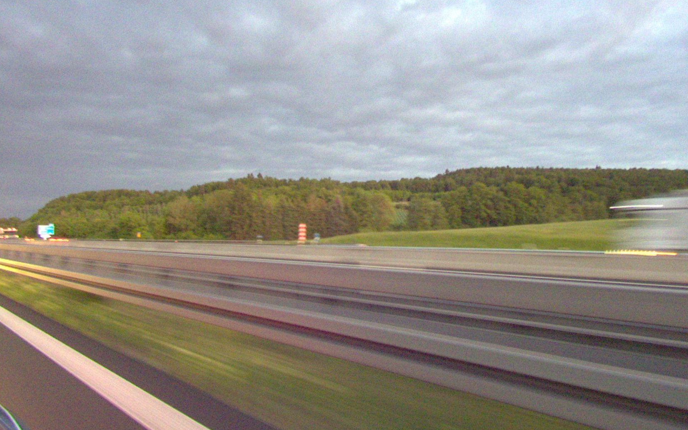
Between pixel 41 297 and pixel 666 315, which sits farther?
pixel 41 297

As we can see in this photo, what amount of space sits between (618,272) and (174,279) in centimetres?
1511

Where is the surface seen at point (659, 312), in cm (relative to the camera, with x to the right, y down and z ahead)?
(164, 49, 212)

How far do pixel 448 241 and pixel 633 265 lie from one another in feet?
171

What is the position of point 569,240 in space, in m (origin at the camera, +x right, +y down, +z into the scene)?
(30.95, 3.37, 56.49)

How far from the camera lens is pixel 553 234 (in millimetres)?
65751

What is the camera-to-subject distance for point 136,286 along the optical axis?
14.2 meters

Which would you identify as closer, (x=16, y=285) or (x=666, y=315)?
(x=666, y=315)

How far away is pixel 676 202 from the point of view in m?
20.9

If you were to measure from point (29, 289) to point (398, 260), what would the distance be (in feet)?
51.6

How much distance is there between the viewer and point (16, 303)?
9212 millimetres

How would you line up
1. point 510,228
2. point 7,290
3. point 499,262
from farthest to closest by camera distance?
point 510,228 > point 499,262 > point 7,290

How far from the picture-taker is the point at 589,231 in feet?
218

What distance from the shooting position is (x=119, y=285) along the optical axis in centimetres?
1505

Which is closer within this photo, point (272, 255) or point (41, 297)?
point (41, 297)

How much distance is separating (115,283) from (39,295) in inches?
250

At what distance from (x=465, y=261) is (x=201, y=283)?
1283 centimetres

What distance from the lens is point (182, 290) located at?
13.3 meters

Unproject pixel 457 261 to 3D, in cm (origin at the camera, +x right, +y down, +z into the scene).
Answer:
(537, 214, 1946)

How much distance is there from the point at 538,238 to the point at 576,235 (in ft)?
17.0

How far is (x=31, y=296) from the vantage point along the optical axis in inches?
366

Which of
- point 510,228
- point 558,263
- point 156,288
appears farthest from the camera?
point 510,228

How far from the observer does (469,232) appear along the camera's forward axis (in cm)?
7547
